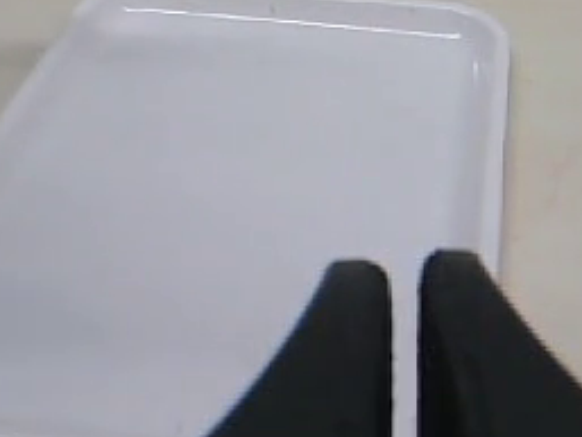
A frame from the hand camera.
how about point (x=186, y=41), is it farther than 23 cm from the camera
True or false? True.
the depth at point (x=150, y=130)? 45.7 cm.
What's the z-distance of point (x=295, y=28) from the camera? 51.8 cm.
Tell which is farther away: point (x=175, y=236) or point (x=238, y=62). Point (x=238, y=62).
If you stretched a string from point (x=150, y=130) straight to point (x=295, y=28), how long would it be? 10.0 cm.
What's the distance to point (x=304, y=193) from the camera position? 42.5 cm.
Estimate the camera's range to point (x=315, y=98). 47.4 cm.
